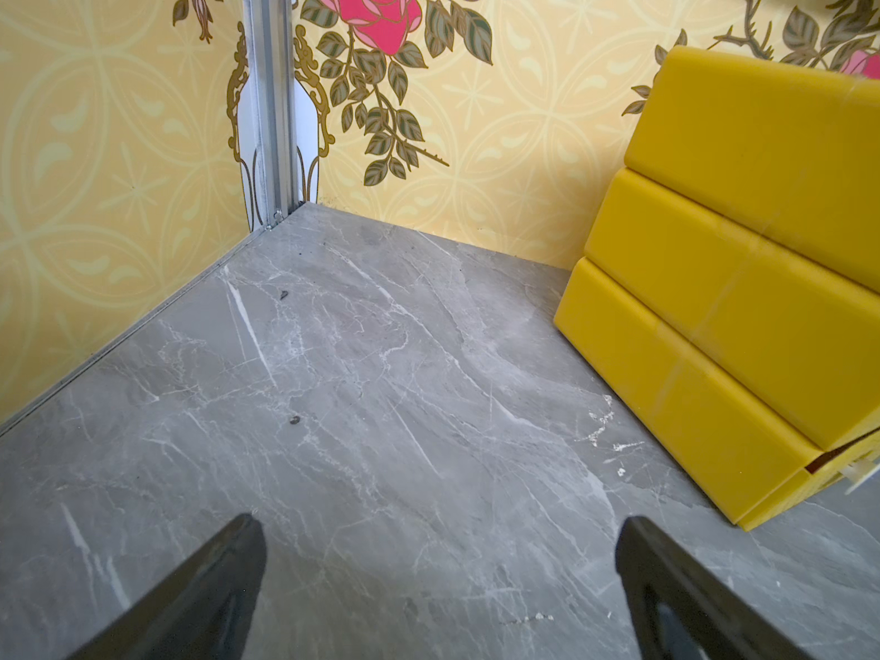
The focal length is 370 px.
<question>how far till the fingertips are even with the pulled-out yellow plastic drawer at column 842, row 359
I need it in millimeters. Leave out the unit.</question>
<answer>94</answer>
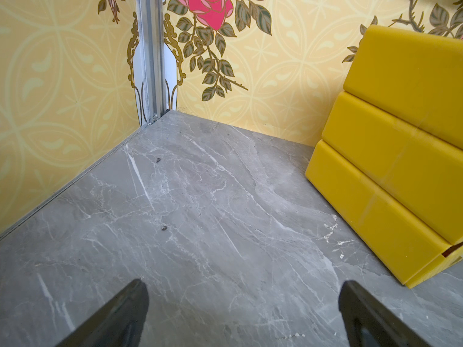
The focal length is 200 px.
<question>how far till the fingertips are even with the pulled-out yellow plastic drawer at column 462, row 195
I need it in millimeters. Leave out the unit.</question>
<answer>94</answer>
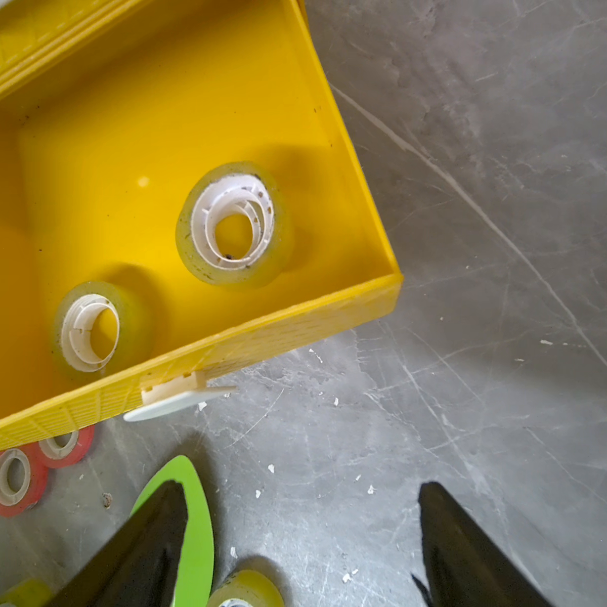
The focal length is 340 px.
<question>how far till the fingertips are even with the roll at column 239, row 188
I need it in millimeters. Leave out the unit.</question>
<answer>91</answer>
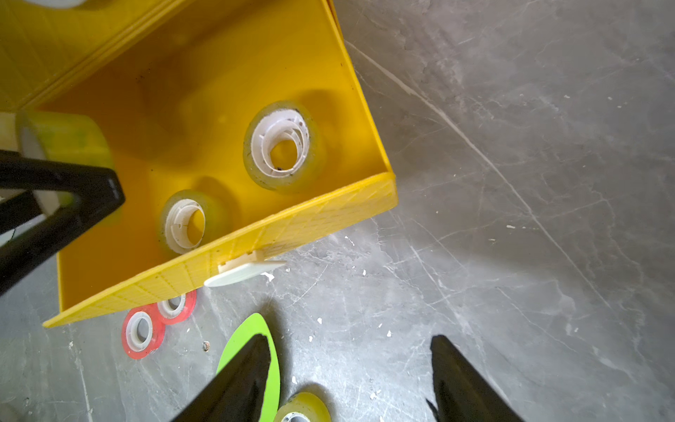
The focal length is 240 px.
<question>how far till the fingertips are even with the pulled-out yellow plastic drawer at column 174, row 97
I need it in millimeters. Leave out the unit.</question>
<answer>154</answer>
